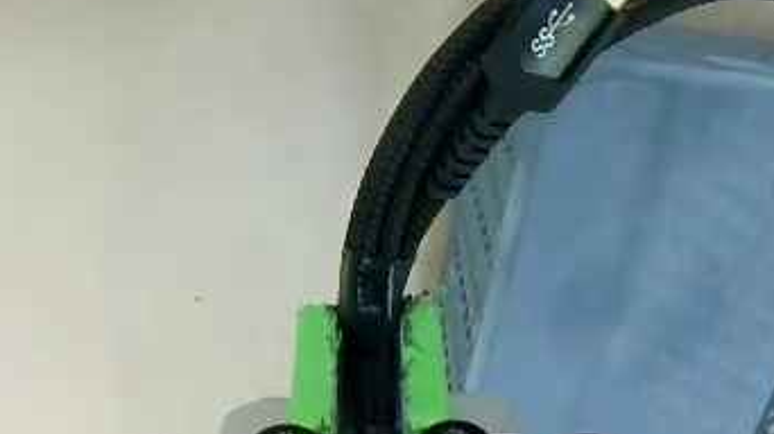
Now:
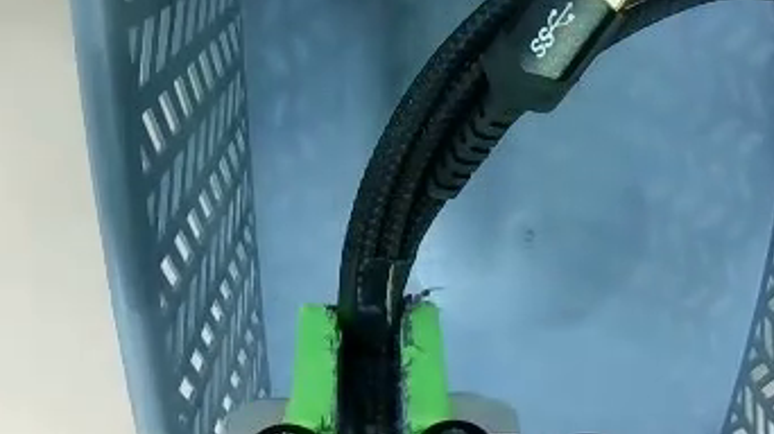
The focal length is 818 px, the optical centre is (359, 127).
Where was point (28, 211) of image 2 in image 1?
[251, 260]
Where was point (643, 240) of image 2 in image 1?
[713, 325]
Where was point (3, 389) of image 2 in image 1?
[179, 399]
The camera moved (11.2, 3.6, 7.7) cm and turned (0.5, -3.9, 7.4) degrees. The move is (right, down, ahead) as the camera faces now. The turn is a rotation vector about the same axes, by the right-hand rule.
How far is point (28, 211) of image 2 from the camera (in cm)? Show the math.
Same point in image 1: (251, 260)
Lens distortion: too large to triangulate
Estimated depth: about 29.9 cm
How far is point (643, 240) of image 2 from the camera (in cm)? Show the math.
Same point in image 1: (713, 325)
Lens distortion: too large to triangulate
Estimated depth: about 29.7 cm
